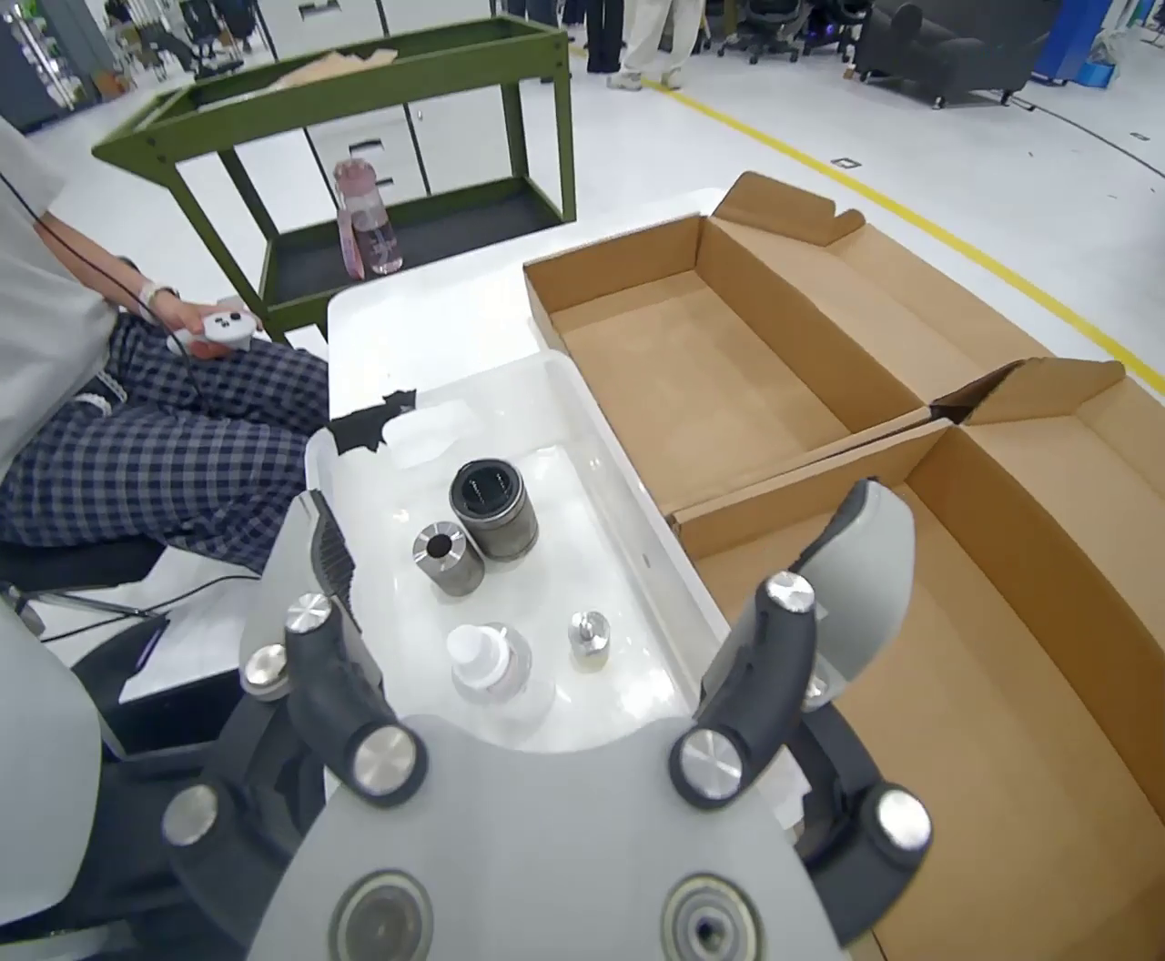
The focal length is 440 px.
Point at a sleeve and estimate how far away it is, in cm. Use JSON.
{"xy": [491, 509], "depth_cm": 29.2}
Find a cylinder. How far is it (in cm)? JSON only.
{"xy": [445, 556], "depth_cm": 29.2}
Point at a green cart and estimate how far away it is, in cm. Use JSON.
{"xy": [364, 91], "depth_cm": 62.4}
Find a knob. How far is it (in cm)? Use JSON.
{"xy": [588, 638], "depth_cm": 28.4}
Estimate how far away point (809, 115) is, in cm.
248.9
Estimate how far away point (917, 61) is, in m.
2.449
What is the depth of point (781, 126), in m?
2.384
